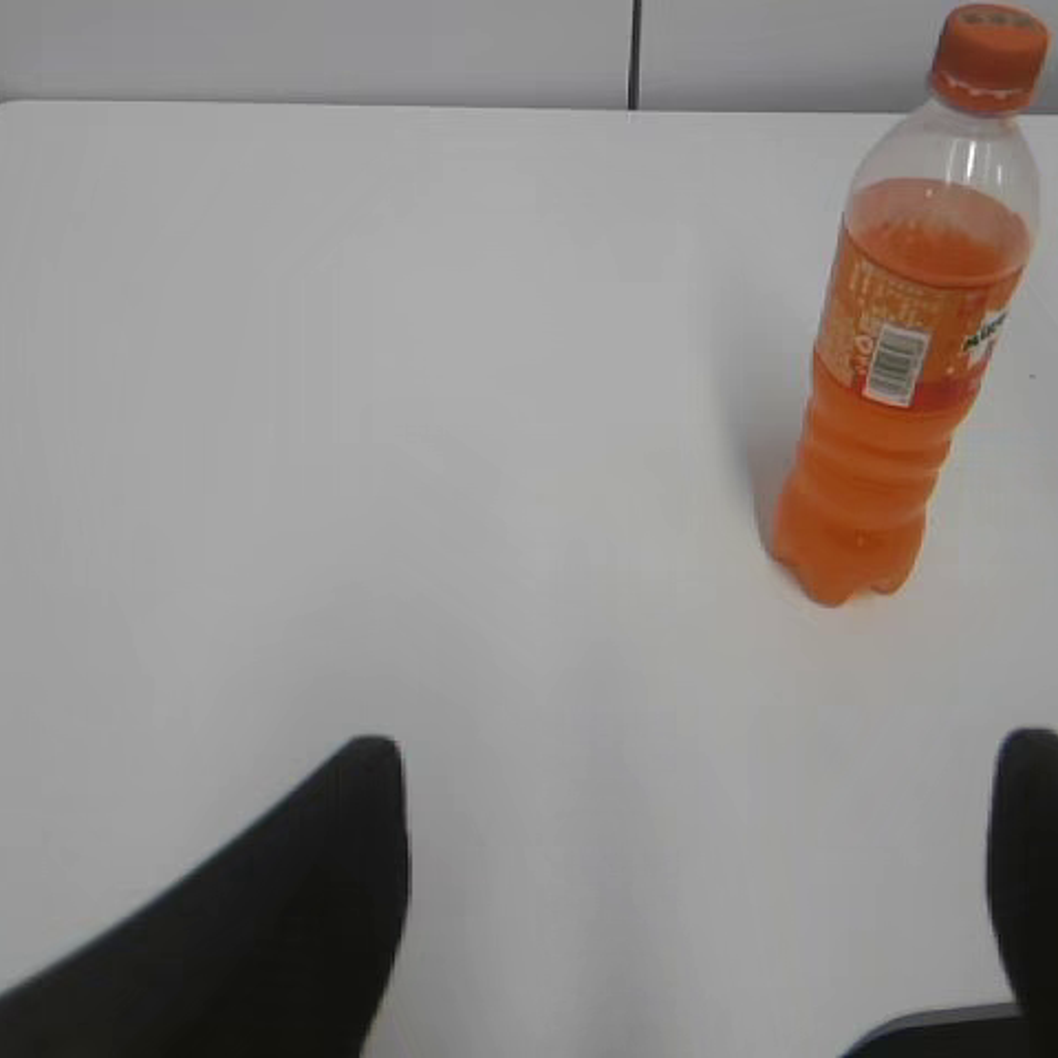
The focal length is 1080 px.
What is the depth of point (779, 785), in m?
0.325
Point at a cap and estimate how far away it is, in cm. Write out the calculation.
Position in the image: (990, 54)
Edge pixels: (937, 44), (1041, 74)
Size in the image = √((1041 - 937)² + (74 - 44)²) = 108 px
Physical size ≈ 2.6 cm
Distance = focal length · physical size / size in the image = 1080 · 2.6 / 108 = 26.0 cm
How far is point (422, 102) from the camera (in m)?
0.605
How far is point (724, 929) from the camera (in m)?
0.296
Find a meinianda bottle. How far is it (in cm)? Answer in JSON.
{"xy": [887, 386], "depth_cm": 31.2}
